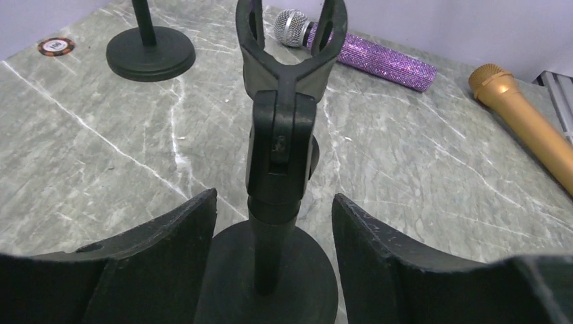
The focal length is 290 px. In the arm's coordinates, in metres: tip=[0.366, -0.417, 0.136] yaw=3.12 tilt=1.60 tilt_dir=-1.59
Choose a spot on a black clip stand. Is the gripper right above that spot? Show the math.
Black clip stand: pixel (150, 53)
Going straight down, the gripper lands at: (273, 198)
Offset right in the picture ≈ -0.164 m
Offset up in the picture ≈ 0.263 m
Picture right, in the arm's axes = (cos(yaw), sin(yaw)) = (cos(3.12), sin(3.12)) = (-1.000, 0.022)
Picture up, in the arm's axes = (-sin(yaw), cos(yaw)) = (-0.022, -1.000)
Move = offset right * picture right + offset up * picture up = -0.164 * (-1.000, 0.022) + 0.263 * (-0.022, -1.000) = (0.158, -0.267) m
Goal = tip + move = (0.366, -0.417) + (0.158, -0.267) = (0.524, -0.684) m
Length of the move = sqrt(0.158^2 + (-0.267)^2) = 0.310 m
Lined up (within 0.02 m)? 0.310 >= 0.02, so no
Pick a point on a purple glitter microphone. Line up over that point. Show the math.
Purple glitter microphone: pixel (365, 55)
Going straight down, the gripper lands at: (273, 198)
Offset right in the picture ≈ 0.121 m
Offset up in the picture ≈ 0.298 m
Picture right, in the arm's axes = (cos(yaw), sin(yaw)) = (cos(3.12), sin(3.12)) = (-1.000, 0.022)
Picture up, in the arm's axes = (-sin(yaw), cos(yaw)) = (-0.022, -1.000)
Move = offset right * picture right + offset up * picture up = 0.121 * (-1.000, 0.022) + 0.298 * (-0.022, -1.000) = (-0.128, -0.295) m
Goal = tip + move = (0.366, -0.417) + (-0.128, -0.295) = (0.238, -0.712) m
Length of the move = sqrt((-0.128)^2 + (-0.295)^2) = 0.322 m
Already lined up (within 0.02 m)? 0.322 >= 0.02, so no
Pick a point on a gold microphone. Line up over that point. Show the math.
Gold microphone: pixel (498, 94)
Going straight down, the gripper lands at: (273, 198)
Offset right in the picture ≈ 0.293 m
Offset up in the picture ≈ 0.237 m
Picture right, in the arm's axes = (cos(yaw), sin(yaw)) = (cos(3.12), sin(3.12)) = (-1.000, 0.022)
Picture up, in the arm's axes = (-sin(yaw), cos(yaw)) = (-0.022, -1.000)
Move = offset right * picture right + offset up * picture up = 0.293 * (-1.000, 0.022) + 0.237 * (-0.022, -1.000) = (-0.298, -0.231) m
Goal = tip + move = (0.366, -0.417) + (-0.298, -0.231) = (0.068, -0.648) m
Length of the move = sqrt((-0.298)^2 + (-0.231)^2) = 0.377 m
Already lined up (within 0.02 m)? 0.377 >= 0.02, so no
